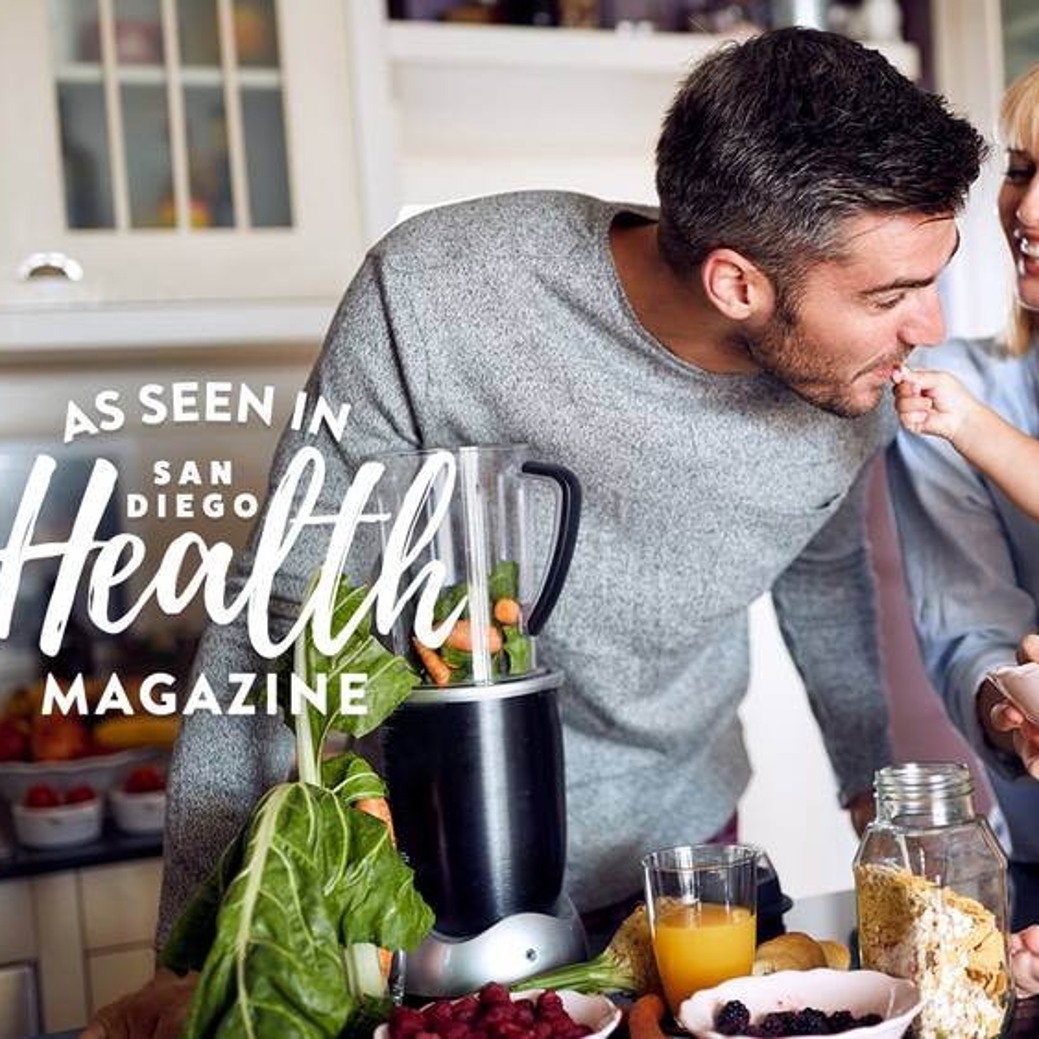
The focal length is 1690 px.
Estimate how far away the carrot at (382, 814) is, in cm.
115.6
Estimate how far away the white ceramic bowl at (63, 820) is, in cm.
243.6
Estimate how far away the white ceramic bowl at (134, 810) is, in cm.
249.6
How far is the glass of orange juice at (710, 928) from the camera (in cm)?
112.0
